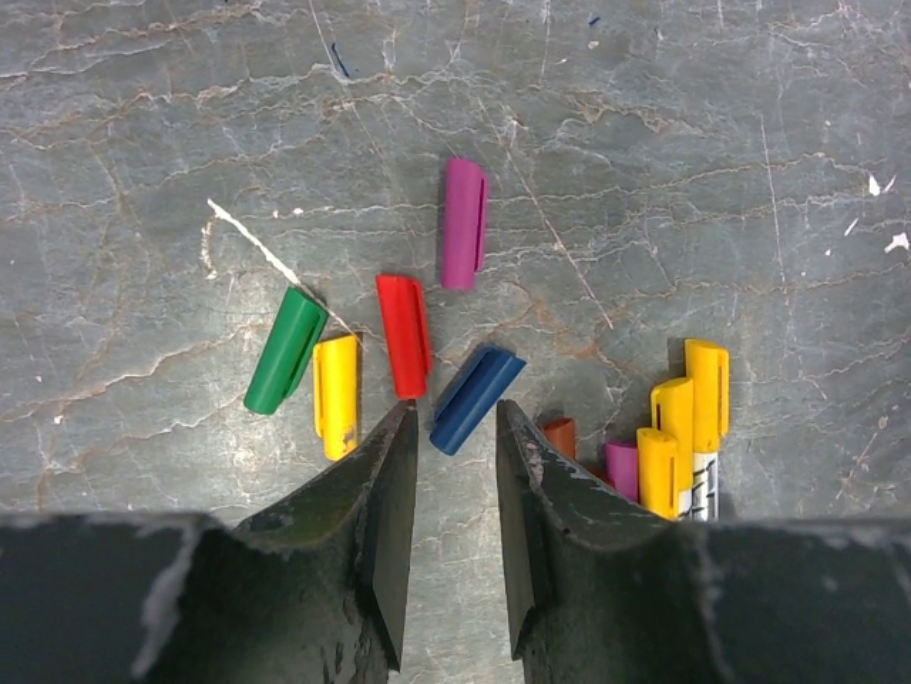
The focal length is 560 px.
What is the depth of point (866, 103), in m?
0.205
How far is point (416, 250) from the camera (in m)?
0.189
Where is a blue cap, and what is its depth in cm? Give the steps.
Pixel: (494, 366)
Opposite edges: (432, 444), (506, 351)
Apparent size = √((506 − 432)² + (444 − 351)²) = 119 px
Actual size ≈ 4.0 cm
Depth = focal length × actual size ÷ apparent size = 560 × 4.0 ÷ 119 = 18.8 cm
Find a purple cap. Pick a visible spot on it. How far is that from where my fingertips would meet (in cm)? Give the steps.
Where the fingertips would meet: at (455, 413), depth ≈ 14.9 cm
Purple cap: at (466, 181), depth ≈ 17.8 cm
Forward = object depth − fingertip depth = 17.8 − 14.9 = 2.9 cm
Right of the fingertips ≈ 0.3 cm
Down from the fingertips ≈ -7.0 cm
Straight-line distance = √(forward² + right² + down²) = √(2.9² + 0.3² + (-7.0)²) = 7.6 cm
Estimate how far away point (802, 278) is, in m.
0.211
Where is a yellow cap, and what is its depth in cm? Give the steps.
Pixel: (333, 355)
Opposite edges: (315, 397), (356, 397)
Apparent size = 356 − 315 = 41 px
Actual size ≈ 1.4 cm
Depth = focal length × actual size ÷ apparent size = 560 × 1.4 ÷ 41 = 19.1 cm
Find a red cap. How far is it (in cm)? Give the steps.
Pixel: (400, 292)
Opposite edges: (397, 275), (416, 398)
Apparent size = √((416 − 397)² + (398 − 275)²) = 124 px
Actual size ≈ 4.2 cm
Depth = focal length × actual size ÷ apparent size = 560 × 4.2 ÷ 124 = 19.0 cm
